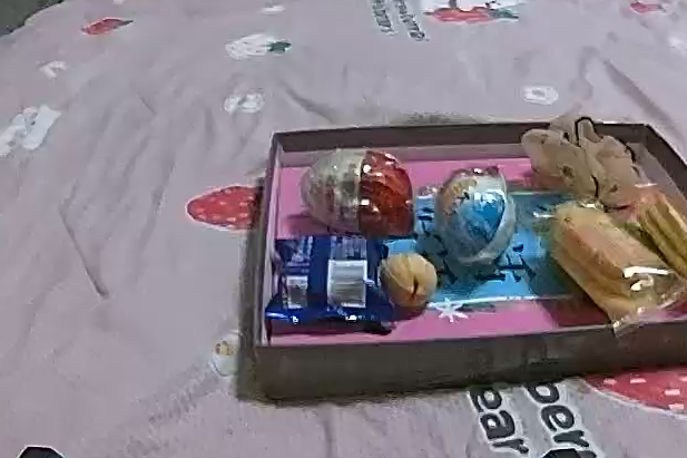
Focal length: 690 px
Query: Find the depth of the tray.
Result: Close to 13.3 inches.
Query: Would you mind estimating how wide the blue wrapper seen at (327, 275) is?
Result: 2.3 inches, roughly.
Query: What is the depth value of the blue wrapper seen at (327, 275)?
Result: That's 15.3 inches.
